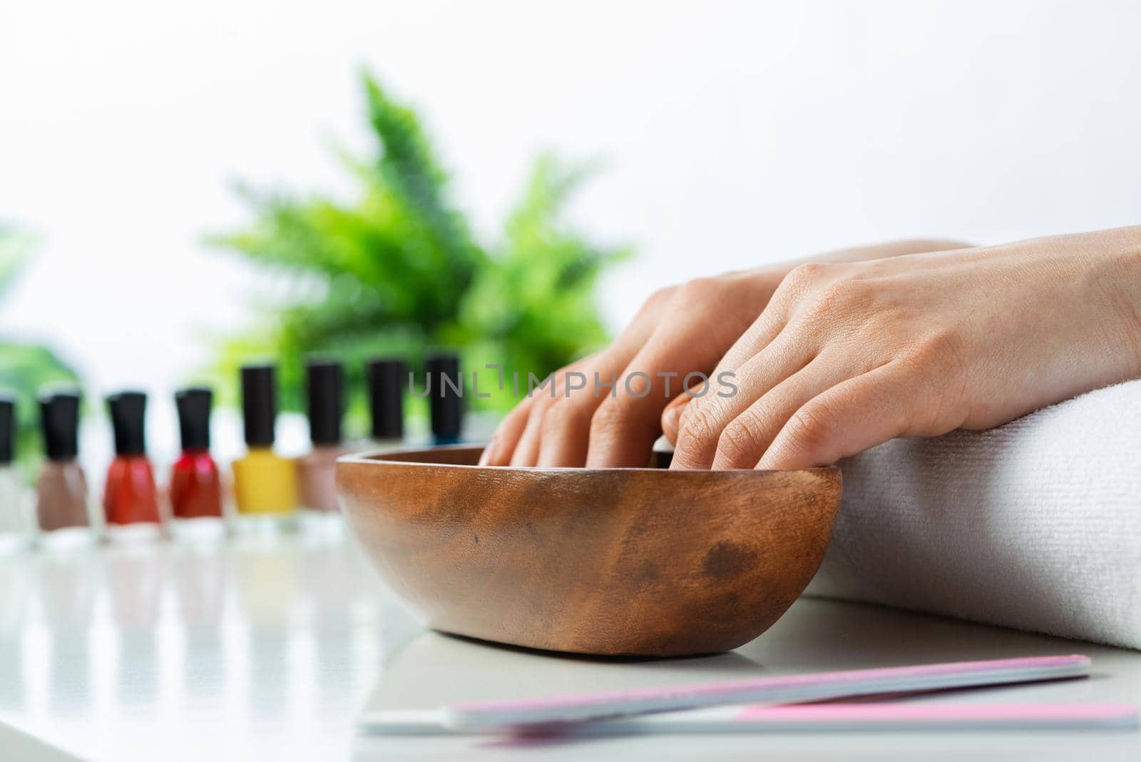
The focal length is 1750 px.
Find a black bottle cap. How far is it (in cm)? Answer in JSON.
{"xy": [445, 396], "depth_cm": 77.9}
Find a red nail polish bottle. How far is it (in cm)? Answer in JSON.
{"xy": [195, 469], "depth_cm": 75.0}
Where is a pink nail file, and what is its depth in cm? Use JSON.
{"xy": [794, 719], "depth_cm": 41.0}
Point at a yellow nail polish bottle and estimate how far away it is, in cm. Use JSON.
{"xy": [260, 459], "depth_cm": 76.0}
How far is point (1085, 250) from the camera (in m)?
0.47
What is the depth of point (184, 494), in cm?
75.0
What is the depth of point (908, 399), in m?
0.45
